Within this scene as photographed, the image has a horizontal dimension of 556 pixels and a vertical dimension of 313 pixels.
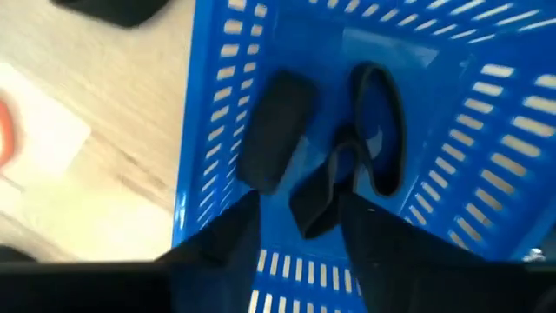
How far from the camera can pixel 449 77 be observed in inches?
4.75

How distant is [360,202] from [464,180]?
0.053 m

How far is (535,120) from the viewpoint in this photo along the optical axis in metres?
0.090

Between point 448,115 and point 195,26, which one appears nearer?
point 195,26

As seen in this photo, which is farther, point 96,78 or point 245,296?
point 96,78

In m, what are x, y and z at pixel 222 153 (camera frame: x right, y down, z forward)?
(-0.022, -0.001, 0.114)

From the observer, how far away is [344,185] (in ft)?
0.431

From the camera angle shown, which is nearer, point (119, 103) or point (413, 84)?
point (413, 84)

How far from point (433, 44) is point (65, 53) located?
16.8 centimetres

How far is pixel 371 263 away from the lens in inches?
3.12

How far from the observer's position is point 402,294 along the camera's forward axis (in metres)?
0.065

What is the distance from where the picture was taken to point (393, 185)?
0.416 feet

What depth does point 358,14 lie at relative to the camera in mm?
108

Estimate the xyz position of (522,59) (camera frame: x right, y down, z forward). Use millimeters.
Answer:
(85, -33, 97)

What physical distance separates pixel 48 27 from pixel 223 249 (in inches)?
5.64

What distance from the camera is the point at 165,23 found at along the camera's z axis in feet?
0.414

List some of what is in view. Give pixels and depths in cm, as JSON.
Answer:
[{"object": "blue bin", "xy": [486, 130], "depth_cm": 10.7}]

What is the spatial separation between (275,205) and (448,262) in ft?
0.343
